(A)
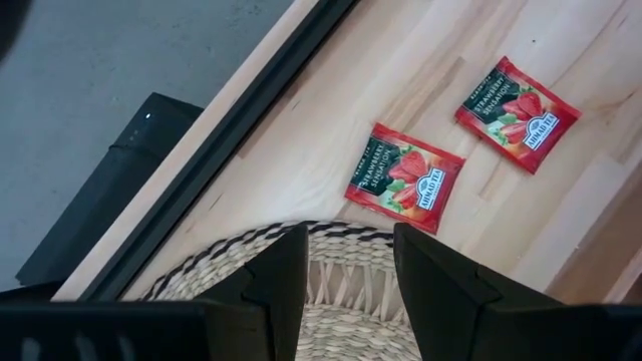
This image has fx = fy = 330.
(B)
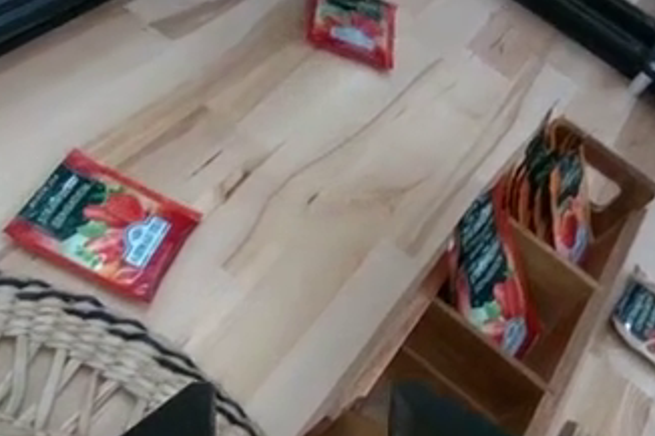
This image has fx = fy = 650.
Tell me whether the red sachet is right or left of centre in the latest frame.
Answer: Left
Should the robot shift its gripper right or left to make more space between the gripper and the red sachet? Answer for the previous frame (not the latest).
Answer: Left
